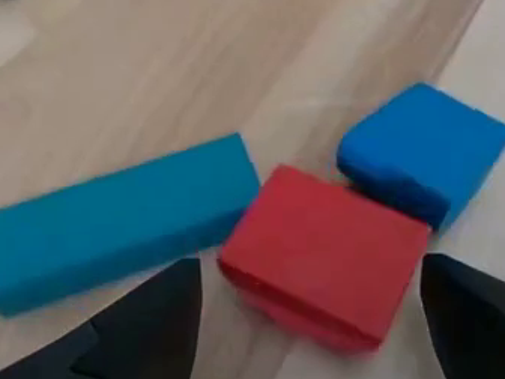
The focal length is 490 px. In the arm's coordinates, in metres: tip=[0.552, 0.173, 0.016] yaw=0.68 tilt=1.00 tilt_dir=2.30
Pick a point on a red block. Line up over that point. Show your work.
Red block: pixel (322, 259)
Spot straight below the gripper: (307, 277)
Gap right in the picture ≈ 0.004 m
Gap up in the picture ≈ 0.000 m
Picture right, in the arm's axes = (cos(yaw), sin(yaw)) = (cos(0.68), sin(0.68)) = (0.778, 0.629)
Picture up, in the arm's axes = (-sin(yaw), cos(yaw)) = (-0.629, 0.778)
Move = gap right * picture right + gap up * picture up = 0.004 * (0.778, 0.629) + 0.000 * (-0.629, 0.778) = (0.003, 0.003) m
New position = tip + move = (0.552, 0.173) + (0.003, 0.003) = (0.555, 0.176) m
Distance to move = sqrt(0.003^2 + 0.003^2) = 0.004 m
Lined up before moving (within 0.02 m)? 0.004 < 0.02, so yes
